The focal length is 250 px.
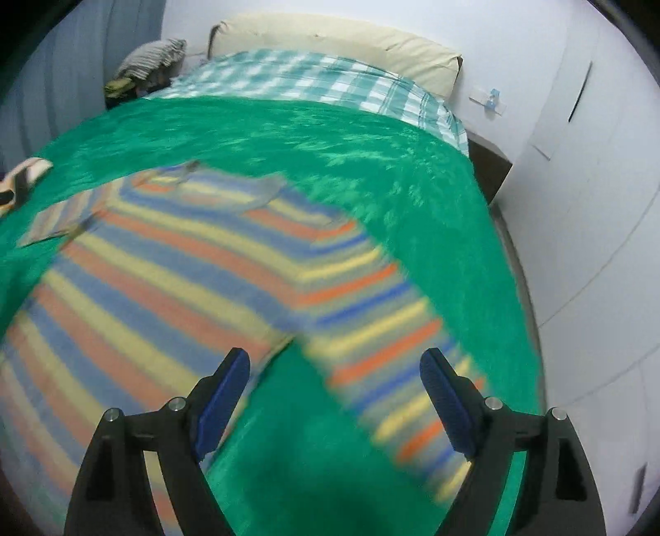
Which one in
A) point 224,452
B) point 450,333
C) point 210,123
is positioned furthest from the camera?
point 210,123

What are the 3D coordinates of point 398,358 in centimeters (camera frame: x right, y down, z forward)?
(6.2, 7.4, 23.4)

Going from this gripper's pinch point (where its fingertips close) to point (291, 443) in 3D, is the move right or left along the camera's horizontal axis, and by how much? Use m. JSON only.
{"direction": "left", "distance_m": 0.037}

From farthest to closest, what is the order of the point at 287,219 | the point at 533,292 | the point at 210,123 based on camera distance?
the point at 533,292 > the point at 210,123 > the point at 287,219

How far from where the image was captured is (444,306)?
0.282 meters

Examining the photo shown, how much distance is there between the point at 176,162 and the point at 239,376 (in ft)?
1.652

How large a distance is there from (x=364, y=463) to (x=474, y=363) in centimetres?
15.9

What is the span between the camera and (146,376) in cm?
18.1

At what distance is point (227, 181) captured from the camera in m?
0.374

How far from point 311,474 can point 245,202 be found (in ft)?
1.137

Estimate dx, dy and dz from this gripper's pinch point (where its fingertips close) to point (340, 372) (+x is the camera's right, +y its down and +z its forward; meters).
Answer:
(0.003, 0.044, 0.090)

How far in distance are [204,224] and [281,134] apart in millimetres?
369

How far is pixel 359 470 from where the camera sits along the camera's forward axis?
170 mm

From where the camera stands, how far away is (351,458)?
0.176 meters

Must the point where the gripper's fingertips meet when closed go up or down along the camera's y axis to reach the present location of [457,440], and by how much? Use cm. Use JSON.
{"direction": "down", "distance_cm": 1.9}

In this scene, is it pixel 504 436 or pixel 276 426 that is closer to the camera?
pixel 504 436

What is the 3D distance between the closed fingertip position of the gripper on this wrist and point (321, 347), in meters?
0.106

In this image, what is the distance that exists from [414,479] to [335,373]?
0.126 metres

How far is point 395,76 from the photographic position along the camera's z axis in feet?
3.312

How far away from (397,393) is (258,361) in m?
0.130

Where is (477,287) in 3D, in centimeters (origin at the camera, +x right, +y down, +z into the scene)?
(19.6, 0.7, 31.5)

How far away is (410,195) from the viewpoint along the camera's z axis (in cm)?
43.4

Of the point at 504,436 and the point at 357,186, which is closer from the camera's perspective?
the point at 504,436

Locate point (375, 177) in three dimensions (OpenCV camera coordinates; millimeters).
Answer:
(78, -198, 451)

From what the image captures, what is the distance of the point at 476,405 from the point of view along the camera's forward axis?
0.069 metres

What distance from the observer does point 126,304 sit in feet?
0.710

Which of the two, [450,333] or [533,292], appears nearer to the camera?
[450,333]
